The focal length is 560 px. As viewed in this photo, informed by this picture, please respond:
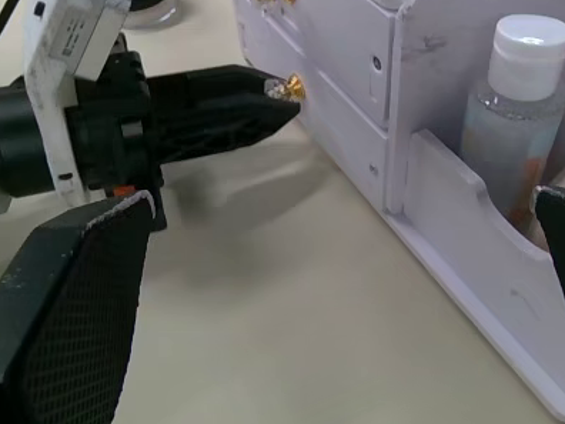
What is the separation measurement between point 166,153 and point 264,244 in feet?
0.202

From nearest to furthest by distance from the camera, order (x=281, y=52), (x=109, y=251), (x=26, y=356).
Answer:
(x=26, y=356) → (x=109, y=251) → (x=281, y=52)

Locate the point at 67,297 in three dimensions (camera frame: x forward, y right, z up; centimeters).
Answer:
(6.8, -2.5, -1.0)

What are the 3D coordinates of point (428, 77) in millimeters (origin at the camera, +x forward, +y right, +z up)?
(193, 51, 47)

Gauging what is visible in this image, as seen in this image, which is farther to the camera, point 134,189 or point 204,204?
point 204,204

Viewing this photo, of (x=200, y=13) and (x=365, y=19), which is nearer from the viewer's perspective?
(x=365, y=19)

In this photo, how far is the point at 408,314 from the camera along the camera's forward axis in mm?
237

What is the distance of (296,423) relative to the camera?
0.212 metres

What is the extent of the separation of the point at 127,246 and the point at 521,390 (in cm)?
18.0

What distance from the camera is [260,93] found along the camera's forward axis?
0.843 ft

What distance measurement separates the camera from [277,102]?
258mm

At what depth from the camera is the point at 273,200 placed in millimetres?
279

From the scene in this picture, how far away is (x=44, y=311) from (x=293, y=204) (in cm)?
21.7

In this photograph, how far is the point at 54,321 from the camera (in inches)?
2.53

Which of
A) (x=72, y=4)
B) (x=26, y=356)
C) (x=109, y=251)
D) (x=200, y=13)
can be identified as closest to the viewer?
(x=26, y=356)

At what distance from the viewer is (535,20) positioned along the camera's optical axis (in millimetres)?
165

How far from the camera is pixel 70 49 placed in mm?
195

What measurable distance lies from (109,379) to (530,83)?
147 mm

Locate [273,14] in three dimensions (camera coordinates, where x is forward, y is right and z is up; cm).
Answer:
(26.4, -0.4, 9.5)

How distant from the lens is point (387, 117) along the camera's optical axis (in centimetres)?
20.9

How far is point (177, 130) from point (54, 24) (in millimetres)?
69

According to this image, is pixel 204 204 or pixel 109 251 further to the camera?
pixel 204 204
